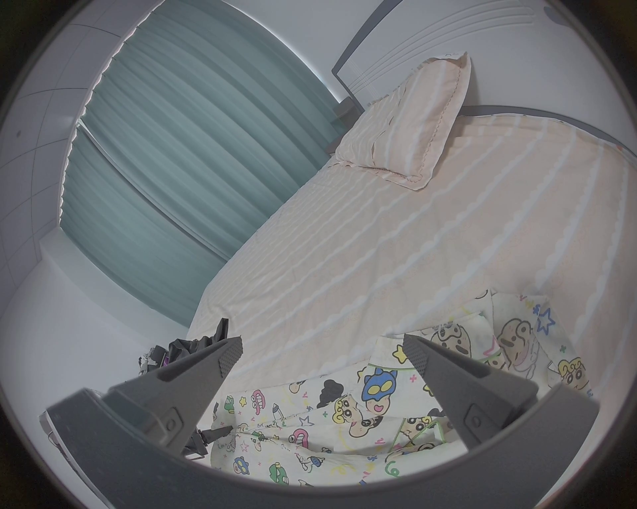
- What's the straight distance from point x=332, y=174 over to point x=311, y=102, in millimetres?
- 886 mm
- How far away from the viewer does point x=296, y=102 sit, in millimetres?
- 1075 mm
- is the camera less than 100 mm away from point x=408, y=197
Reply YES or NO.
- NO
